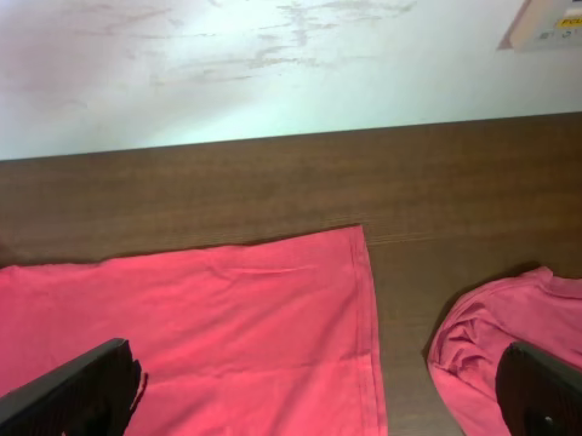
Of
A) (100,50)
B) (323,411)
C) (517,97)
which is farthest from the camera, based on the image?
(517,97)

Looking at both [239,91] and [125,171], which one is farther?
[125,171]

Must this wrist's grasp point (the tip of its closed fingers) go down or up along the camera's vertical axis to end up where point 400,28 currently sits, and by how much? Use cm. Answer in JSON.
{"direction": "up", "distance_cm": 19.9}

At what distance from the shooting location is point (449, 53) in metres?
0.367

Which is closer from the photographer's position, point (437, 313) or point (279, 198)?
point (437, 313)

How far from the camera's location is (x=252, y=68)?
0.370 m

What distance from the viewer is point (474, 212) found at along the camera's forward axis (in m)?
0.441

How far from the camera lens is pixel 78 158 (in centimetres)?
49.3

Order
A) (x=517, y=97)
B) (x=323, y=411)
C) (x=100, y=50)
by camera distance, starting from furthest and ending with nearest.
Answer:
1. (x=517, y=97)
2. (x=323, y=411)
3. (x=100, y=50)

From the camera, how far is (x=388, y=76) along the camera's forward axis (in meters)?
0.394

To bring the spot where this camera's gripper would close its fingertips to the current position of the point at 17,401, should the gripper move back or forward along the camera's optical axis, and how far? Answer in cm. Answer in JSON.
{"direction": "back", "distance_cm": 2.9}

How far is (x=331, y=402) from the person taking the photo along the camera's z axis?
1.275ft

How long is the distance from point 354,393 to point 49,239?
1.237 ft

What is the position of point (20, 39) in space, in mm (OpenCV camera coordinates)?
(-212, -141, 321)

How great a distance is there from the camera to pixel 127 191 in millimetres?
475

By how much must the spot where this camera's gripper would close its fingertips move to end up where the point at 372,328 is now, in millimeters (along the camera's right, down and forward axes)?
(80, 82, 312)

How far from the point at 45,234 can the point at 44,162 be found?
92mm

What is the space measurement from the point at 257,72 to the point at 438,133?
23.9 centimetres

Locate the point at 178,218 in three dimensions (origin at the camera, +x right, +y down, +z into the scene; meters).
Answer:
(-0.128, 0.001, 0.461)

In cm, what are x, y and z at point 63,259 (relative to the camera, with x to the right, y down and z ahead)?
(-25.3, 4.7, 45.4)

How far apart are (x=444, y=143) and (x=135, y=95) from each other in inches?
13.82

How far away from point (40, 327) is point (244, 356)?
0.219 metres

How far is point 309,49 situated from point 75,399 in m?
0.337

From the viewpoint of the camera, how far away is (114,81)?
0.375 meters

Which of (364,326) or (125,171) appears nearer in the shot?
(364,326)

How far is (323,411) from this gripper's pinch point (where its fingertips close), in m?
0.332

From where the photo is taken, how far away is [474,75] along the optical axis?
400 mm
